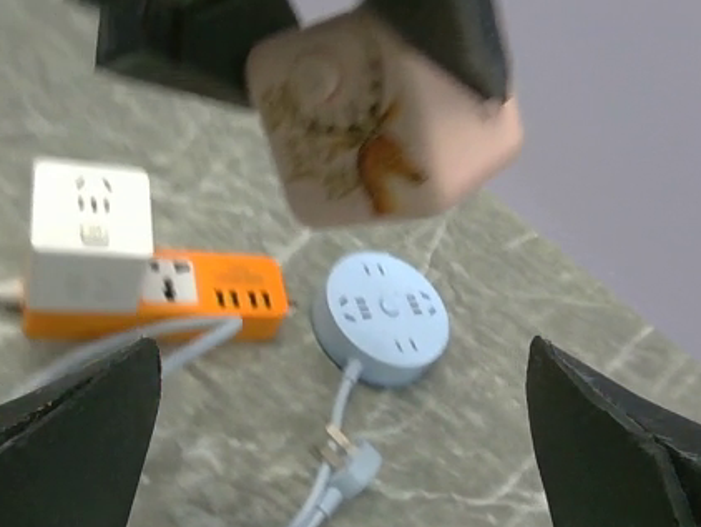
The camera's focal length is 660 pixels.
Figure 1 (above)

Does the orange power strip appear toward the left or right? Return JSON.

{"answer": "left"}

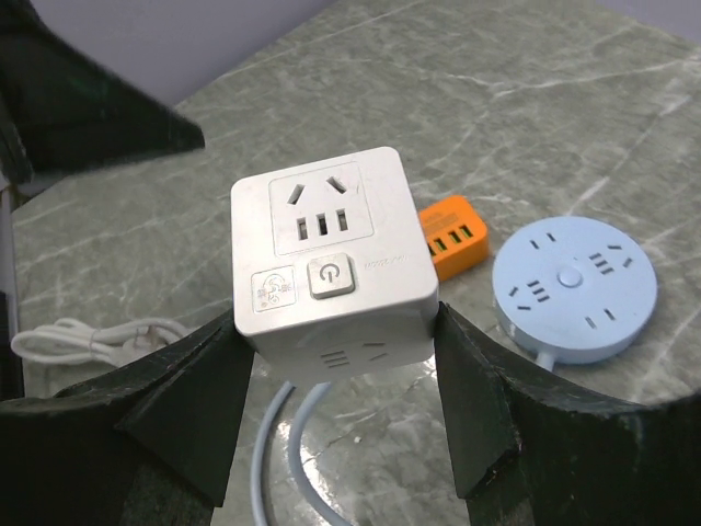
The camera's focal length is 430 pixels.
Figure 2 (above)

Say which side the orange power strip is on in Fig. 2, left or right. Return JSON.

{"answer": "right"}

